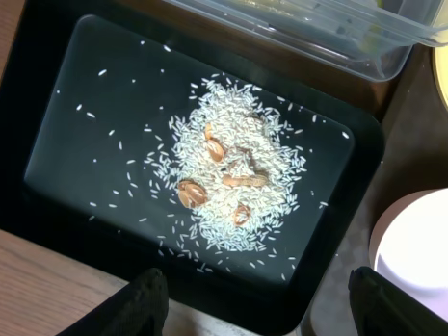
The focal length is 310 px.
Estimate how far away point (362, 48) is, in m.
0.231
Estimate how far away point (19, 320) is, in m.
0.289
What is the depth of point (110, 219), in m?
0.272
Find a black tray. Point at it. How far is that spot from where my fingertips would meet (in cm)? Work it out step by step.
Where the fingertips would meet: at (252, 284), depth: about 9.5 cm
Black tray: at (246, 297), depth: about 27.7 cm
Forward = object depth - fingertip depth = 27.7 - 9.5 = 18.2 cm
Right of the fingertips: about -0.7 cm
Down from the fingertips: about 7.5 cm
Straight-line distance = sqrt(forward^2 + right^2 + down^2) = sqrt(18.2^2 + (-0.7)^2 + 7.5^2) = 19.7 cm
